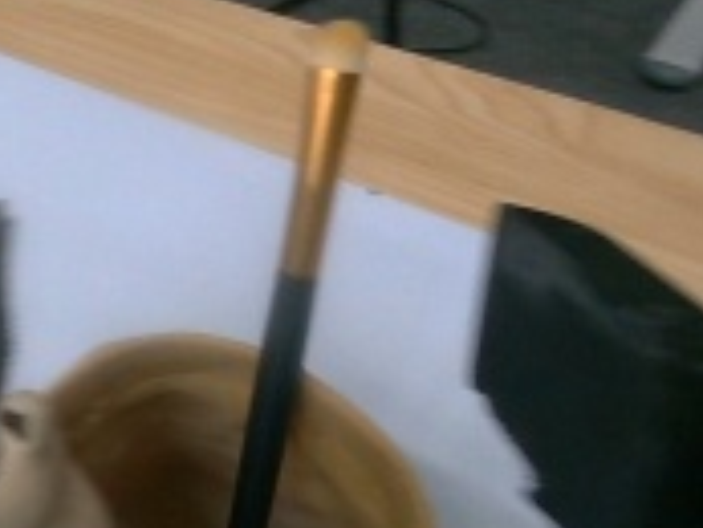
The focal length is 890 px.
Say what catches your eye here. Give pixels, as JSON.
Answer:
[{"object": "stick", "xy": [286, 335]}]

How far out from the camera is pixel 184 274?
10.93 inches

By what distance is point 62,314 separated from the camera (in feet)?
0.873

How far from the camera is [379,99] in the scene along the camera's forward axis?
0.364m

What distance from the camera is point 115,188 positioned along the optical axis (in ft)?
0.990

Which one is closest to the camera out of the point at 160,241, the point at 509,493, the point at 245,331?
the point at 509,493

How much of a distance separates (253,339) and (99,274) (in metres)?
0.057

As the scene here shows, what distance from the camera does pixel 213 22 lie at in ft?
1.308

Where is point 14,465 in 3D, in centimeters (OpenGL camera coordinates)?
(-5.0, -3.0, -12.5)

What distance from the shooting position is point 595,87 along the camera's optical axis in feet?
4.246

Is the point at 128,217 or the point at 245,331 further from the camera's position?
the point at 128,217

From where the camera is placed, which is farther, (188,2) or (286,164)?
(188,2)

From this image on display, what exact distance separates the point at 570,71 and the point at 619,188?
1033 mm

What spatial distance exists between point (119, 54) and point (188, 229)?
0.436 ft

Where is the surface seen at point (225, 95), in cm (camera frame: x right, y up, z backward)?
(-5.3, 7.0, -36.4)

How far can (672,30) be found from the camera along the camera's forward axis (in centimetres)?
130.8

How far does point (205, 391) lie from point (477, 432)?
0.094 m

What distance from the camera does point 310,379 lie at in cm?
16.9
